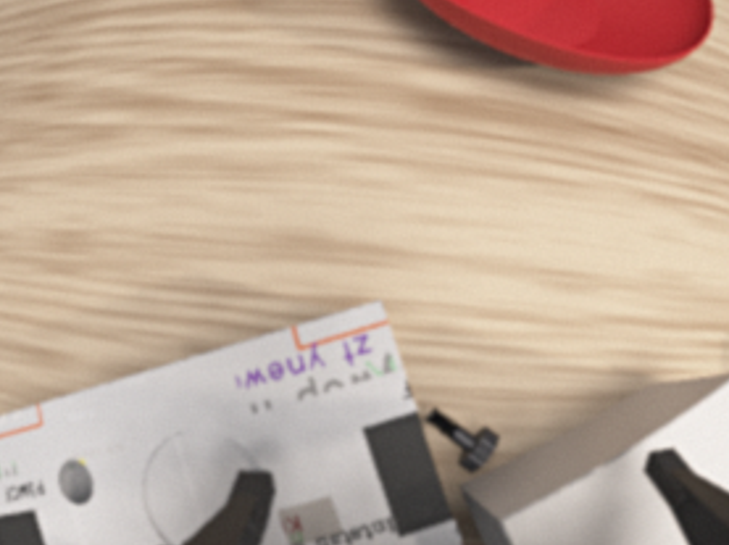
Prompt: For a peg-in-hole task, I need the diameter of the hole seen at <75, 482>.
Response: 17 mm

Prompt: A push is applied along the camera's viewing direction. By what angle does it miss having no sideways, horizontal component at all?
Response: 16°

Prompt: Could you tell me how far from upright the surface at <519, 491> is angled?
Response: 0°

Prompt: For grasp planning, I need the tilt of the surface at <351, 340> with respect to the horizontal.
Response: 0°

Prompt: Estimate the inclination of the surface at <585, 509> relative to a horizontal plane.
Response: 0°

